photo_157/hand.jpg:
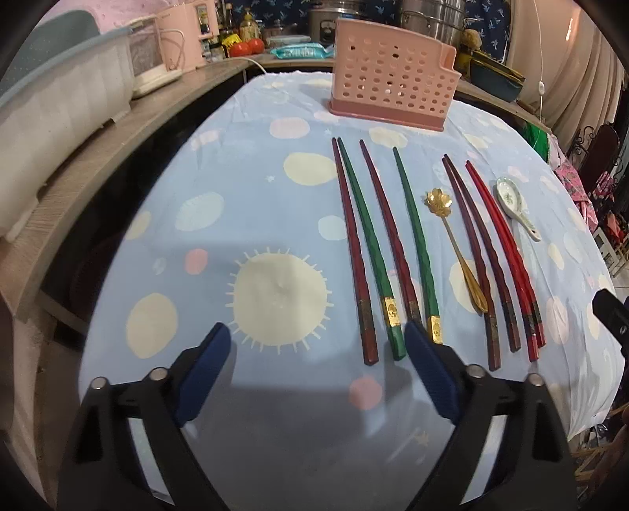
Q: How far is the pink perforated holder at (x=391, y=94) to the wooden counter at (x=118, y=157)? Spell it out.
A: thirty-six centimetres
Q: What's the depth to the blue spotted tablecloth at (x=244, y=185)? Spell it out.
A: twenty-one centimetres
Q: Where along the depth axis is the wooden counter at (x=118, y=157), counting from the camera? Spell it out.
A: twenty centimetres
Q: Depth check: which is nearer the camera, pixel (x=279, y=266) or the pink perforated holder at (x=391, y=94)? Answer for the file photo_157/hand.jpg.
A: pixel (x=279, y=266)
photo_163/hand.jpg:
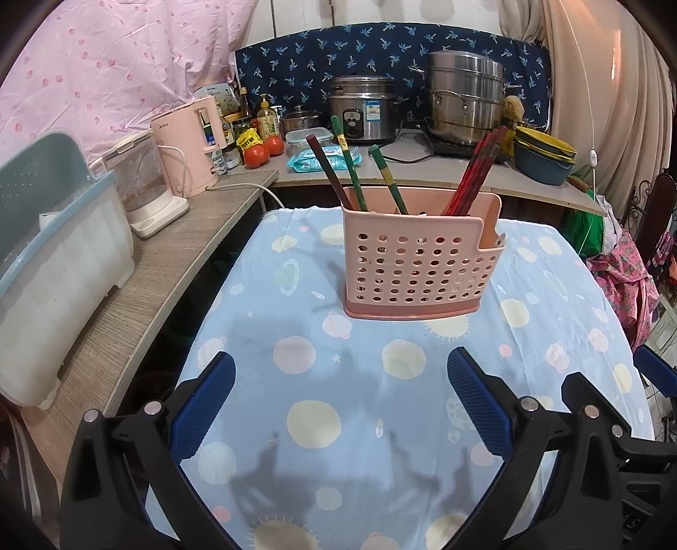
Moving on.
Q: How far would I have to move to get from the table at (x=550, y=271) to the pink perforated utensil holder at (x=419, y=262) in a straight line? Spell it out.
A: thirty-two centimetres
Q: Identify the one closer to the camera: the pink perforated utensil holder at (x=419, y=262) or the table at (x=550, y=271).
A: the pink perforated utensil holder
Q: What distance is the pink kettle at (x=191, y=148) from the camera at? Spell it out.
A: fifty-two centimetres
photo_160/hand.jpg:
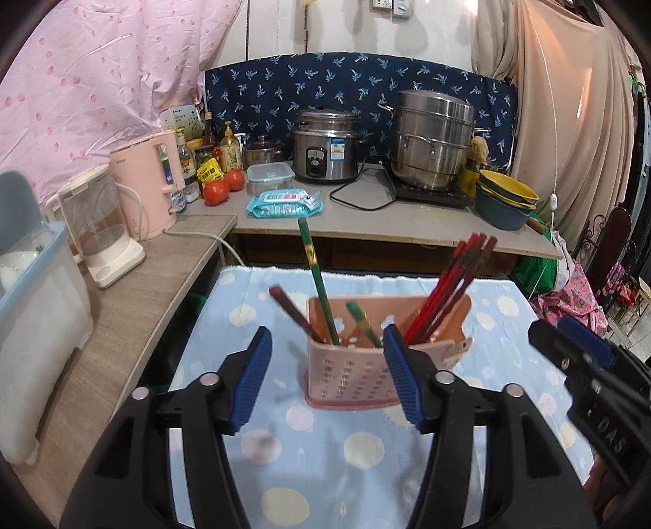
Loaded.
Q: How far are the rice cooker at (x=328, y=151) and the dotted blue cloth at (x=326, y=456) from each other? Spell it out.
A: eighty centimetres
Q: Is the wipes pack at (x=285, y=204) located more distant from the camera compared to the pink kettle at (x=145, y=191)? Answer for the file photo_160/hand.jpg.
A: yes
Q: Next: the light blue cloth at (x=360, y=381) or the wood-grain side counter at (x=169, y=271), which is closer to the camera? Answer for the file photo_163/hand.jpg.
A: the light blue cloth
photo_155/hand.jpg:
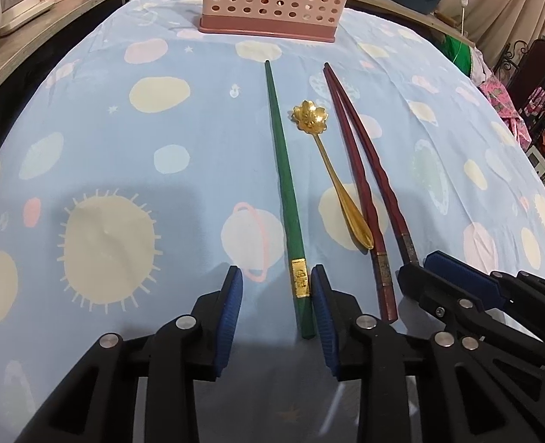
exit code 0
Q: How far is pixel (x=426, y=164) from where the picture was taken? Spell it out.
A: nineteen centimetres
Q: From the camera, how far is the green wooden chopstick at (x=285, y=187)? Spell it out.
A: sixteen centimetres
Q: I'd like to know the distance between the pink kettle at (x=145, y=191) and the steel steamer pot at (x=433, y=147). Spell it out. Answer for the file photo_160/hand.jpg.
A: eighty centimetres
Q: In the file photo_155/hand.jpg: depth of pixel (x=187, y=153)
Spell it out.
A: sixteen centimetres
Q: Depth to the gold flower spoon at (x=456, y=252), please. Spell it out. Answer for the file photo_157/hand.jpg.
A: seventeen centimetres
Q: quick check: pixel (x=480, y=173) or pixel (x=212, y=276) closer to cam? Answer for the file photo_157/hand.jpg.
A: pixel (x=212, y=276)
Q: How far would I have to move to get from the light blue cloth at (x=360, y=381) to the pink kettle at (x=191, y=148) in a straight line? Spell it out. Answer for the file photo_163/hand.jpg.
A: sixty-three centimetres
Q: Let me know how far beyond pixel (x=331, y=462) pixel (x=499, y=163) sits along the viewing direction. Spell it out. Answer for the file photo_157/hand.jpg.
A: seventeen centimetres
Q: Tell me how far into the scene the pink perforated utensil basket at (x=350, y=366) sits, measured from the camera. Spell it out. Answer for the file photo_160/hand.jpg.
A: twenty-two centimetres
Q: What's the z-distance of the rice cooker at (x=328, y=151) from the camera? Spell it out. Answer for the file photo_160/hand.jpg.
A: seventy-six centimetres
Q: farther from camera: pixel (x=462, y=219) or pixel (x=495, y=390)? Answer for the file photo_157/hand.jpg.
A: pixel (x=462, y=219)
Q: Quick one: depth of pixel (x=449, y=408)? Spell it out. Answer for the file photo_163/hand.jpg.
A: twenty-two centimetres
